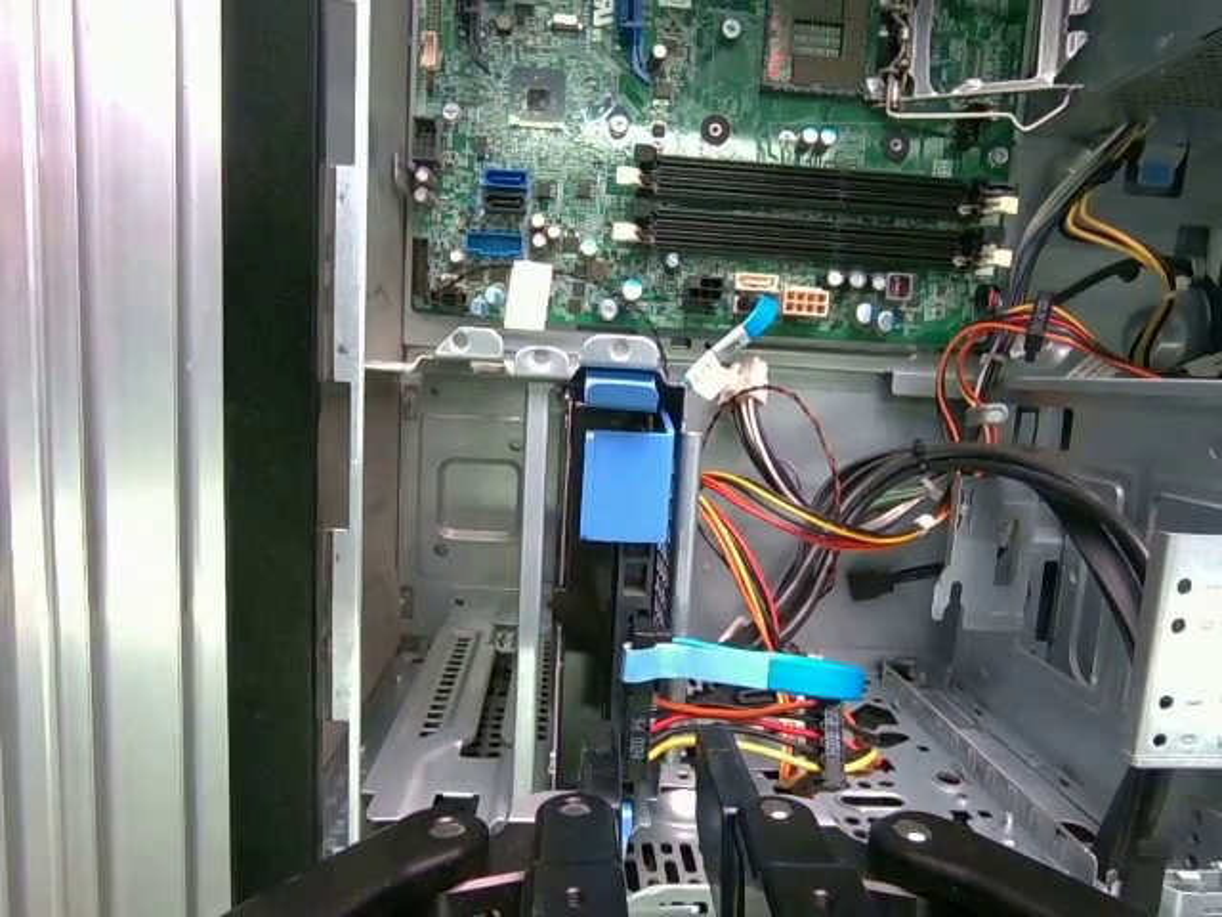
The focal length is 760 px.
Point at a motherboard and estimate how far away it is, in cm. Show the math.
Position in the image: (694, 153)
Opposite edges: (411, 148), (1004, 178)
Apparent span = sqrt((1004 - 411)**2 + (178 - 148)**2) = 594 px
Actual span ~ 24.2 cm
Depth = focal length * actual span / apparent span = 760 * 24.2 / 594 = 31.0 cm
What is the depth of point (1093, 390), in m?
0.251
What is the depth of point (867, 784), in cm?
25.3
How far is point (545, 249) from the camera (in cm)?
30.4
